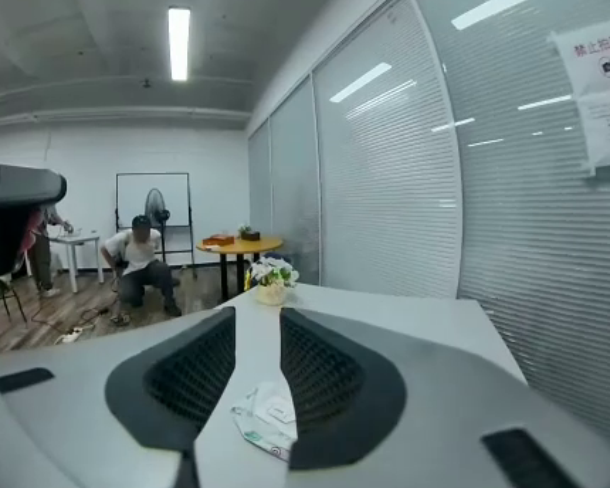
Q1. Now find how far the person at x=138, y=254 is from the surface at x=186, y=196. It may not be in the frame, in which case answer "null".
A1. Approx. 1.9 m

